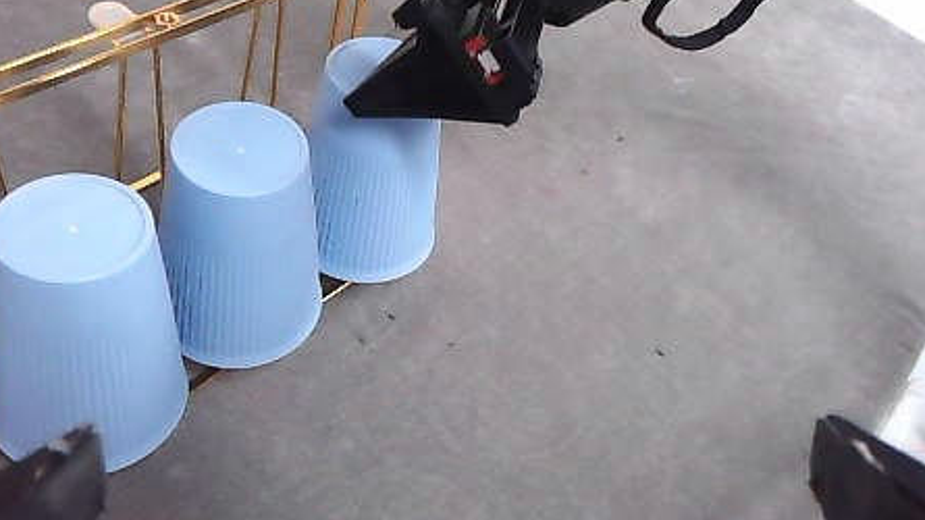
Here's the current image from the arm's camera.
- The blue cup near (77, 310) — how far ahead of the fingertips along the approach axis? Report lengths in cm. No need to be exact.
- 20 centimeters
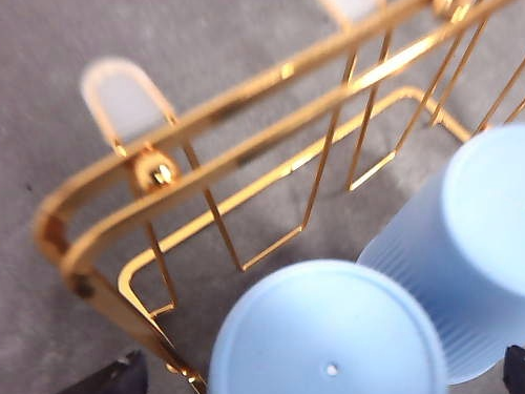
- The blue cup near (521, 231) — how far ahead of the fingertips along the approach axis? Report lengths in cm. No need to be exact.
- 2 centimeters
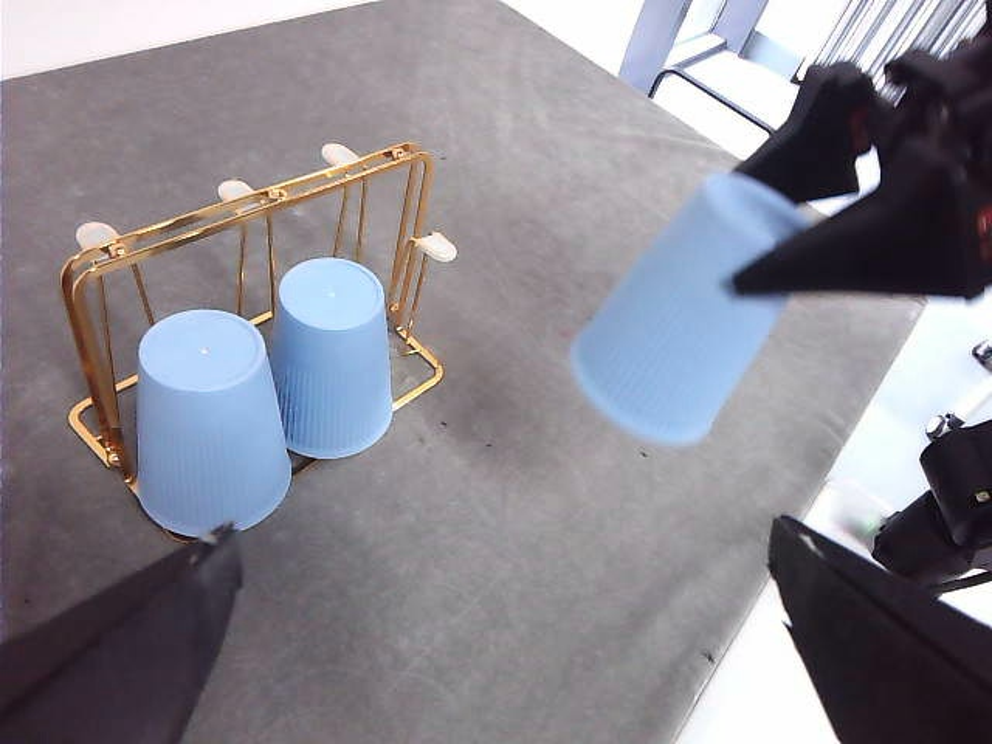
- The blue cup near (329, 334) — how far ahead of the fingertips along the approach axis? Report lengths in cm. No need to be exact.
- 26 centimeters
